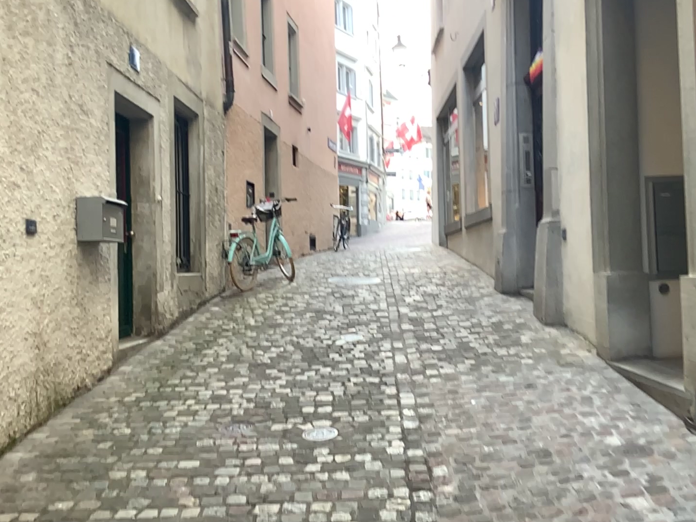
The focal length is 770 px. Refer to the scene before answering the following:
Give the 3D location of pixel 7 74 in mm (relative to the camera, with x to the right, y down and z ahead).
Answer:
(-1762, -965, 4071)

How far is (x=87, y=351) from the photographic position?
16.7 feet

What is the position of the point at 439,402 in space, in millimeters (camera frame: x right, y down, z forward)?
(535, 821, 4526)

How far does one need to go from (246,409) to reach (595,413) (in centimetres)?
195

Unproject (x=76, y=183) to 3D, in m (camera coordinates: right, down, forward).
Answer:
(-1.72, -0.49, 5.00)

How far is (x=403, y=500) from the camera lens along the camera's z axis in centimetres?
323

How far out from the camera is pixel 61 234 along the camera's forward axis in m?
4.74

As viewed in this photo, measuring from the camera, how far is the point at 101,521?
3.11 meters

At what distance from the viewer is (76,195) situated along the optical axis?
16.4ft

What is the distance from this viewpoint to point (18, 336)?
13.6ft

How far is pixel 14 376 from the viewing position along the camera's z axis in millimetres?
4098

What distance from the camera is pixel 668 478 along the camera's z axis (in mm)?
3181

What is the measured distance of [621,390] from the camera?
451 cm
